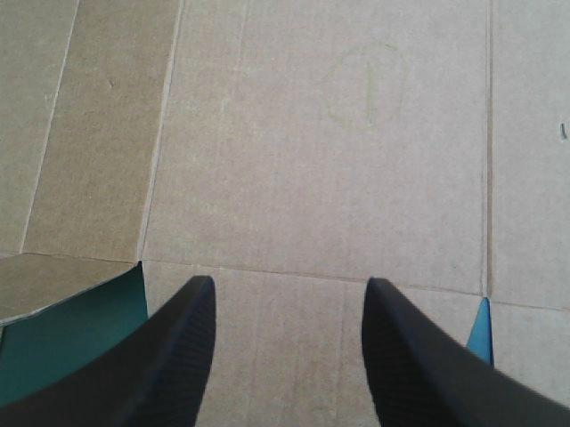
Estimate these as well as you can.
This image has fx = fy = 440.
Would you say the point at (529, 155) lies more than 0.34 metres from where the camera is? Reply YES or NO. NO
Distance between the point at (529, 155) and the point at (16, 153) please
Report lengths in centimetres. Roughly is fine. about 31 centimetres
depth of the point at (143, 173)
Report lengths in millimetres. about 271 millimetres
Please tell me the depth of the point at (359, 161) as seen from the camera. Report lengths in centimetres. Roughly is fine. about 24 centimetres
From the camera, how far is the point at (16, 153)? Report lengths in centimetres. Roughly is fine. about 29 centimetres
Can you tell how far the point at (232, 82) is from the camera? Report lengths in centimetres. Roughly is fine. about 27 centimetres
